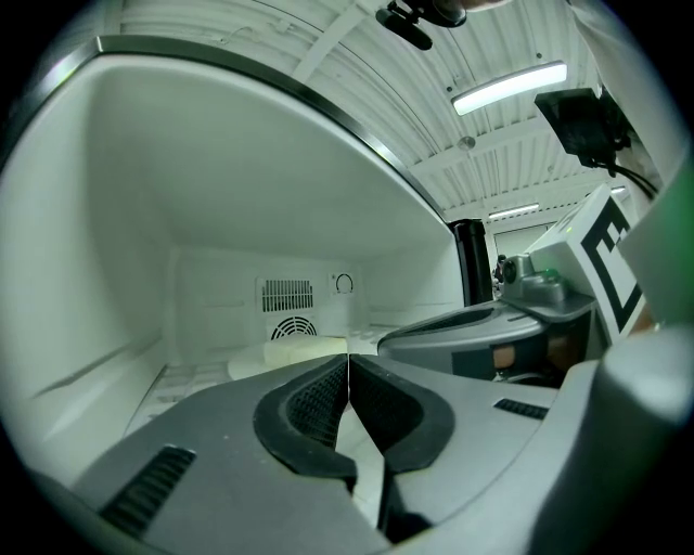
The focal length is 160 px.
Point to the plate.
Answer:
(291, 355)

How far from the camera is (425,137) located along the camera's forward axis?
1.95m

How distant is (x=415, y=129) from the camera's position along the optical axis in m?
1.83

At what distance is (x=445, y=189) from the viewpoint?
331.5 cm

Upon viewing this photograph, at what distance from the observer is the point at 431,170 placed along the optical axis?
2529 mm

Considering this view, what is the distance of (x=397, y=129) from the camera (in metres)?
1.87

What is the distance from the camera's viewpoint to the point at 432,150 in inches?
86.58
